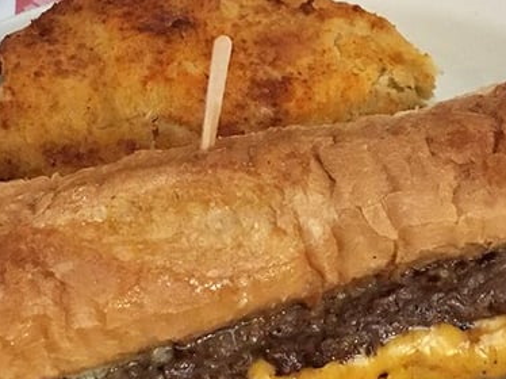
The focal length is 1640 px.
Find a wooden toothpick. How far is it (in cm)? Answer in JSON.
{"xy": [215, 88], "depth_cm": 54.3}
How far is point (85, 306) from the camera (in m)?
0.518
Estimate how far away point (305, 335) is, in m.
0.535
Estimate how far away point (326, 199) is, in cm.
53.4
